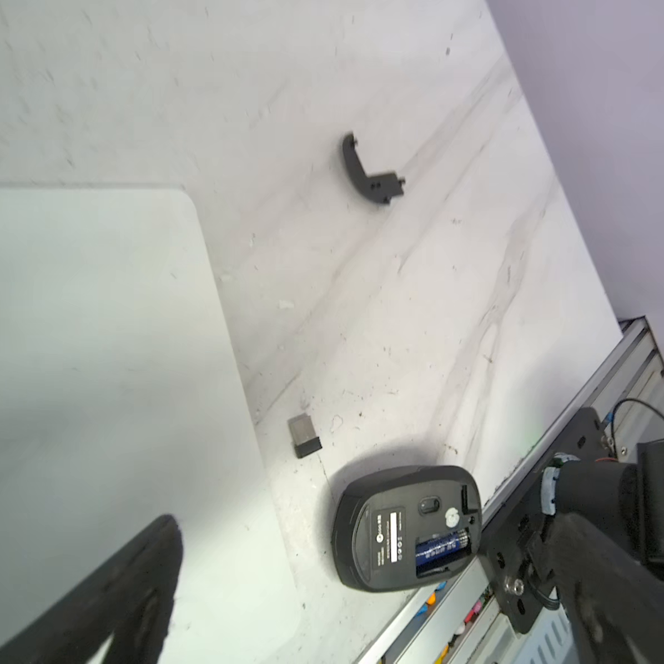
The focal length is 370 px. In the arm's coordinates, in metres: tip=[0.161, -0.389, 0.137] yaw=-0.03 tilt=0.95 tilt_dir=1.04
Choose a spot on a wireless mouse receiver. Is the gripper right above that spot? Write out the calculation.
Wireless mouse receiver: at (304, 436)
Where the gripper would land: (248, 503)
Gap right in the image ≈ 0.030 m
Gap up in the image ≈ 0.031 m
Image right, in the arm's axes = (cos(yaw), sin(yaw)) = (cos(-0.03), sin(-0.03)) = (1.000, -0.030)
Image up, in the arm's axes = (-sin(yaw), cos(yaw)) = (0.030, 1.000)
Move = gap right × image right + gap up × image up = 0.030 × (1.000, -0.030) + 0.031 × (0.030, 1.000) = (0.031, 0.030) m
Goal = tip + move = (0.161, -0.389) + (0.031, 0.030) = (0.192, -0.359) m
Distance to move = √(0.031² + 0.030²) = 0.043 m
Lined up (within 0.02 m)? 0.043 ≥ 0.02, so no
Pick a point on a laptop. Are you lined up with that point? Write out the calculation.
Laptop: at (22, 373)
Where the gripper would land: (248, 503)
Gap right in the image ≈ -0.093 m
Gap up in the image ≈ 0.048 m
Image right, in the arm's axes = (cos(yaw), sin(yaw)) = (cos(-0.03), sin(-0.03)) = (1.000, -0.030)
Image up, in the arm's axes = (-sin(yaw), cos(yaw)) = (0.030, 1.000)
Move = gap right × image right + gap up × image up = -0.093 × (1.000, -0.030) + 0.048 × (0.030, 1.000) = (-0.092, 0.051) m
Goal = tip + move = (0.161, -0.389) + (-0.092, 0.051) = (0.069, -0.338) m
Distance to move = √((-0.092)² + 0.051²) = 0.105 m
Lined up (within 0.02 m)? 0.105 ≥ 0.02, so no
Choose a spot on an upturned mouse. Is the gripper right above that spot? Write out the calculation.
Upturned mouse: at (406, 529)
Where the gripper would land: (248, 503)
Gap right in the image ≈ 0.084 m
Gap up in the image ≈ -0.016 m
Image right, in the arm's axes = (cos(yaw), sin(yaw)) = (cos(-0.03), sin(-0.03)) = (1.000, -0.030)
Image up, in the arm's axes = (-sin(yaw), cos(yaw)) = (0.030, 1.000)
Move = gap right × image right + gap up × image up = 0.084 × (1.000, -0.030) + (-0.016) × (0.030, 1.000) = (0.084, -0.019) m
Goal = tip + move = (0.161, -0.389) + (0.084, -0.019) = (0.245, -0.408) m
Distance to move = √(0.084² + (-0.019)²) = 0.086 m
Lined up (within 0.02 m)? 0.086 ≥ 0.02, so no
